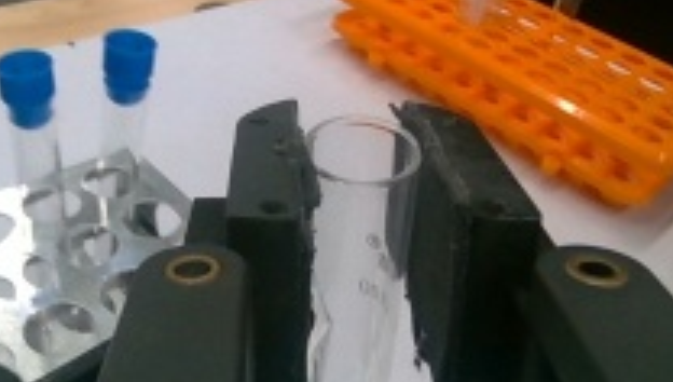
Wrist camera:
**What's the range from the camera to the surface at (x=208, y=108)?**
Around 16.3 inches

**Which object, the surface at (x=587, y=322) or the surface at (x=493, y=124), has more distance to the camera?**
The surface at (x=493, y=124)

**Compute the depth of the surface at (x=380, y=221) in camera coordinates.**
Around 3.7 inches

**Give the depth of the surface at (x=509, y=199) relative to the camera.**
Around 3.4 inches

